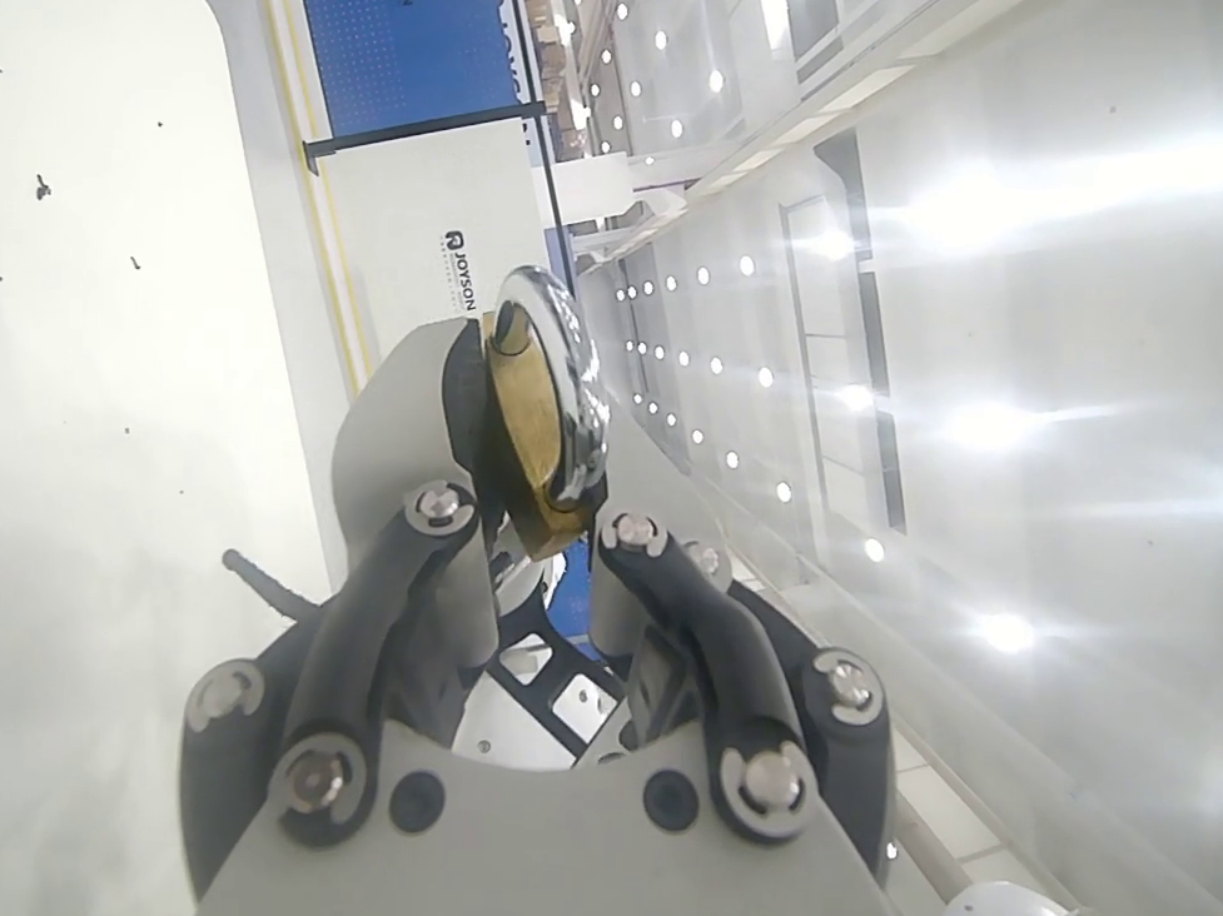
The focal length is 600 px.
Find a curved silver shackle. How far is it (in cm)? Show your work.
Position in the image: (536, 308)
Edges: (515, 270), (596, 487)
Apparent span = √((596 - 515)² + (487 - 270)²) = 232 px
Actual span ≈ 4.2 cm
Depth = focal length × actual span / apparent span = 600 × 4.2 / 232 = 10.9 cm
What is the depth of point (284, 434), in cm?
51.1
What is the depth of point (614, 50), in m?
6.88
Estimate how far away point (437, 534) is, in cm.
8.8
